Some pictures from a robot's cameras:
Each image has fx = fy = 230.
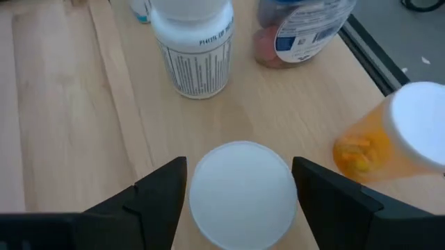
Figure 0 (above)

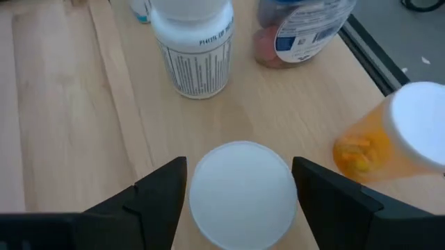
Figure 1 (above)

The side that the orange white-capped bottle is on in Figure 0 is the right.
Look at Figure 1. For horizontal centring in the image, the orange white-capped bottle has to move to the left.
